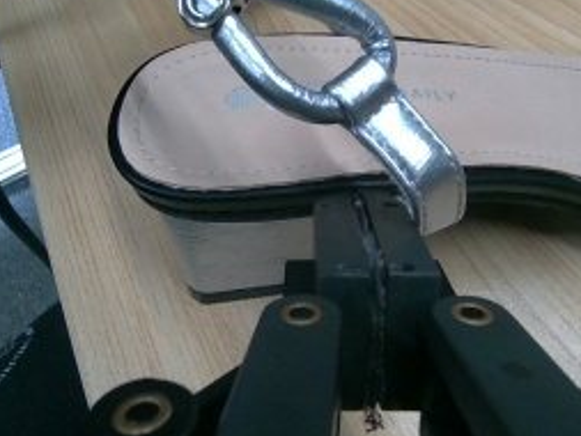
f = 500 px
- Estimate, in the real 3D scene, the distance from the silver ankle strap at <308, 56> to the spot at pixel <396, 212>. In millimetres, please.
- 42 millimetres
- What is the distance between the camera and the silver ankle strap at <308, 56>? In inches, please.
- 4.3 inches or so.
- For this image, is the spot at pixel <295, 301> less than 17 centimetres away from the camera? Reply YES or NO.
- YES.
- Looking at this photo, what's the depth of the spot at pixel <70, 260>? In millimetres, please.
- The camera is 162 millimetres from the spot at pixel <70, 260>.
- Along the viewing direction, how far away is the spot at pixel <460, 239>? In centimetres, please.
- Roughly 14.3 centimetres.
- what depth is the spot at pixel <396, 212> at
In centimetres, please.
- Roughly 9.0 centimetres from the viewpoint.
